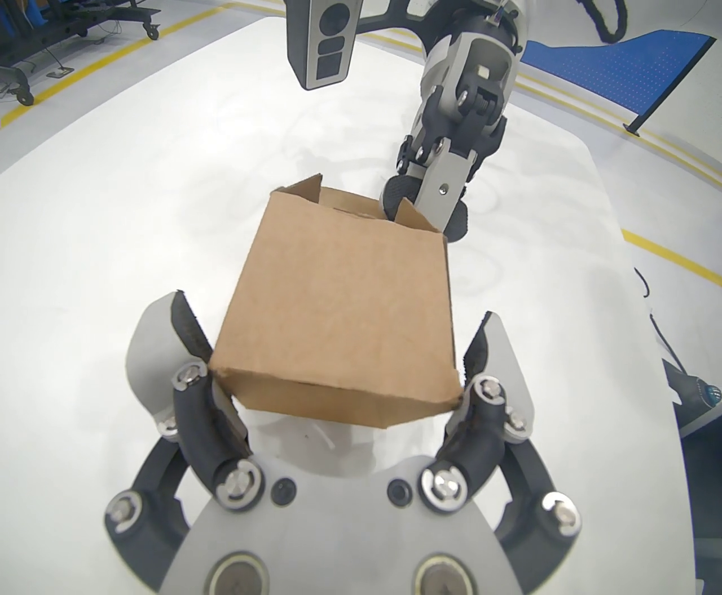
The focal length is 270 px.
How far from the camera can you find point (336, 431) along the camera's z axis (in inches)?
5.88

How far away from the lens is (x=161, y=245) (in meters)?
0.18

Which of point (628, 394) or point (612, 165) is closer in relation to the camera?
point (628, 394)

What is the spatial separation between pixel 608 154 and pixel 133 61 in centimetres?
322.8

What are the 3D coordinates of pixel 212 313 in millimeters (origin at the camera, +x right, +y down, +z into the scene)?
(-83, 7, 168)

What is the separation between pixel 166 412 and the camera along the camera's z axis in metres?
0.08

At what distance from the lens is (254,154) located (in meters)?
0.25

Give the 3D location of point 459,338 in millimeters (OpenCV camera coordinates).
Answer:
(83, 27, 195)

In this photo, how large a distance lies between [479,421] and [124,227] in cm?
24.0

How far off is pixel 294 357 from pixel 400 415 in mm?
48

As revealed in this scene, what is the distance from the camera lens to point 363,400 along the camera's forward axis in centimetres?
9.0

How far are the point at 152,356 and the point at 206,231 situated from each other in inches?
5.80

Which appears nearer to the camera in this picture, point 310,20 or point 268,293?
point 268,293

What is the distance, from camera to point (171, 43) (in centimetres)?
161.8

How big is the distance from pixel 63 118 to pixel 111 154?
1.62m

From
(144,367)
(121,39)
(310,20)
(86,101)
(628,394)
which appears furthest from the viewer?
(121,39)

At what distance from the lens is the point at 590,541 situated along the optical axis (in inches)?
5.64

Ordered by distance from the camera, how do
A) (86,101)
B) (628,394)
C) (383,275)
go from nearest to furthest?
(383,275), (628,394), (86,101)

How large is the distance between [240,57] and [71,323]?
38.8 cm

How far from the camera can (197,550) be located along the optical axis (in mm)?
48

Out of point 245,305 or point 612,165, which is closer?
point 245,305

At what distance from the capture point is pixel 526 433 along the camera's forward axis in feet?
0.25

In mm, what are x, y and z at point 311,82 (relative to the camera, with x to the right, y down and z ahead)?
(-23, -146, 173)
